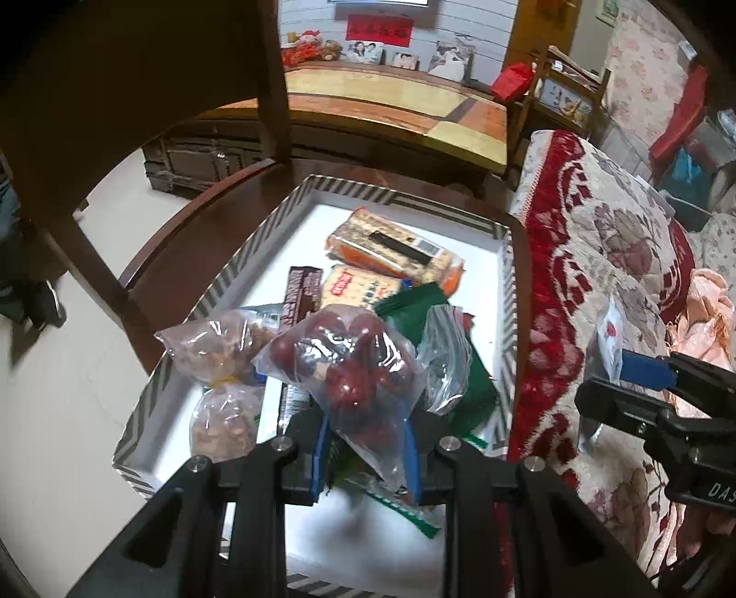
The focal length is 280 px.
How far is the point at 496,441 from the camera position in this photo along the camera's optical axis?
0.151 metres

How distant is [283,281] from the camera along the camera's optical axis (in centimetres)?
23.8

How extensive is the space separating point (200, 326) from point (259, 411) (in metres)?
0.063

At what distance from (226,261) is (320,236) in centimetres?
9.9

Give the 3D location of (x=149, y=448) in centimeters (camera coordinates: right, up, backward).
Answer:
(-15.2, -9.3, -14.0)

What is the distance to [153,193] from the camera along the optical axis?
102.0 cm

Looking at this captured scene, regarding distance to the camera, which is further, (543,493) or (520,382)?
(520,382)

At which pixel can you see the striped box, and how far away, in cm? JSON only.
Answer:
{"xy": [276, 221], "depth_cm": 24.8}

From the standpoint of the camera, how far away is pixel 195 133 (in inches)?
26.74

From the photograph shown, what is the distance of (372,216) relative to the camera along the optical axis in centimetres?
26.4

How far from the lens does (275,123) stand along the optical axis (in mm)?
320

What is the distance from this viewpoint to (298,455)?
76mm

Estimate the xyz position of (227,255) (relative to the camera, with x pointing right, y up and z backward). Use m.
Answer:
(-0.142, 0.064, -0.262)

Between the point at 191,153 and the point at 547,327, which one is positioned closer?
the point at 547,327

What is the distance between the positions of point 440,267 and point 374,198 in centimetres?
11.0

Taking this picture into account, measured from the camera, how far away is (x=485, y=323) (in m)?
0.230

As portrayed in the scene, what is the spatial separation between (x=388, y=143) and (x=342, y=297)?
0.462 metres

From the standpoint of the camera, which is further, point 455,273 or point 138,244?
point 138,244
